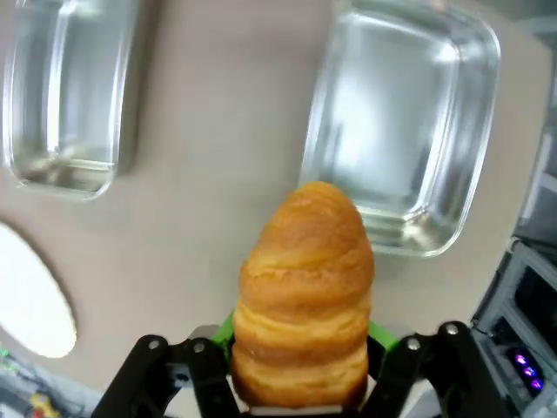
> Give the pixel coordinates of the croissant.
(305, 297)
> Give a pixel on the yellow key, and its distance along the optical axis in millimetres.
The camera can't see the yellow key from here.
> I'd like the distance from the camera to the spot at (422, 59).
217 millimeters
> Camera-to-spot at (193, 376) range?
80 millimeters
